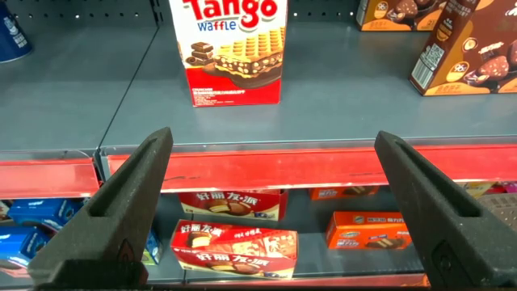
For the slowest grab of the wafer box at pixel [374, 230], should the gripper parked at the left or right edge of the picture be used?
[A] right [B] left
[B]
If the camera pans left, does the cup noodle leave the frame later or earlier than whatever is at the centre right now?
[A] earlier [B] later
[A]
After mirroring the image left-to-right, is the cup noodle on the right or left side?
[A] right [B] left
[B]
